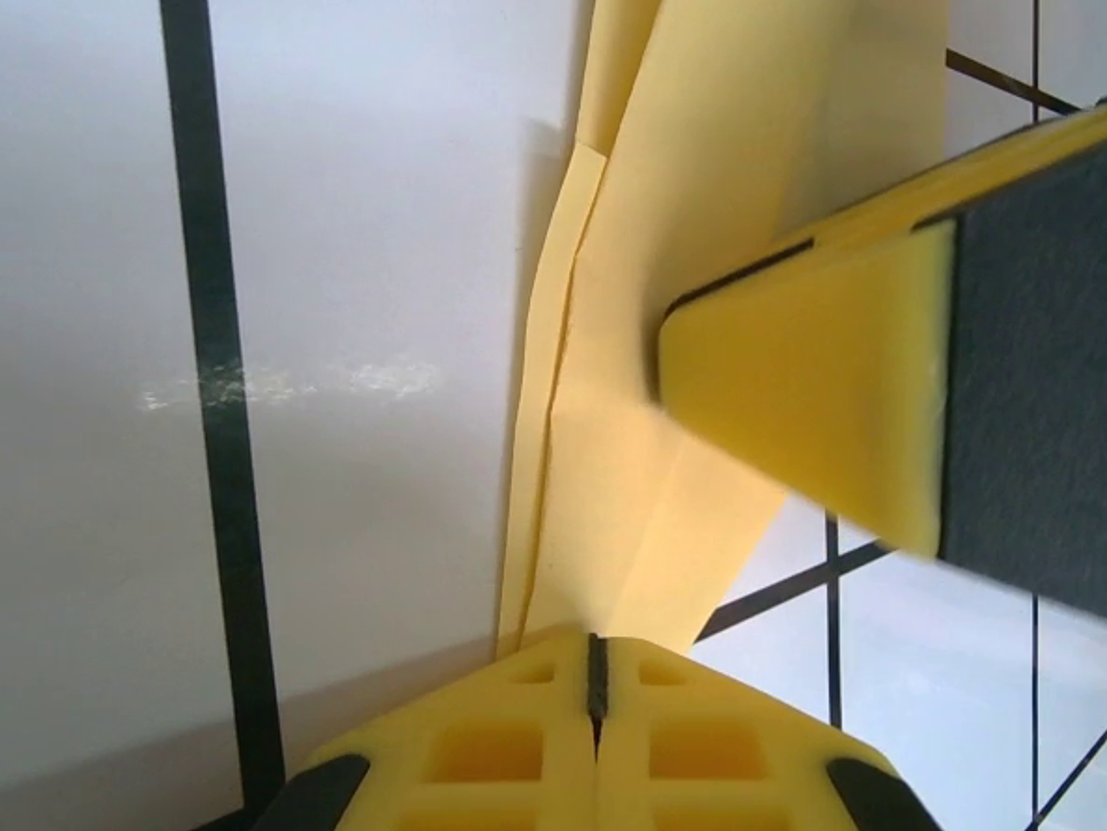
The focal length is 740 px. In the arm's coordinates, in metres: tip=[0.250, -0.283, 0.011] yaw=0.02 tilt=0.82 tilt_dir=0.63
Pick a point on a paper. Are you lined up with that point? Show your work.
Paper: pixel (745, 135)
Spot straight below the gripper: (575, 665)
Gap right in the image ~ 0.032 m
Gap up in the image ~ 0.075 m
Image right, in the arm's axes = (cos(yaw), sin(yaw)) = (cos(0.02), sin(0.02)) = (1.000, 0.020)
Image up, in the arm's axes = (-sin(yaw), cos(yaw)) = (-0.020, 1.000)
Move = gap right * image right + gap up * image up = 0.032 * (1.000, 0.020) + 0.075 * (-0.020, 1.000) = (0.030, 0.076) m
Goal = tip + move = (0.250, -0.283) + (0.030, 0.076) = (0.280, -0.207) m
Distance to move = sqrt(0.030**2 + 0.076**2) = 0.082 m
Lined up (within 0.02 m)? 0.082 >= 0.02, so no
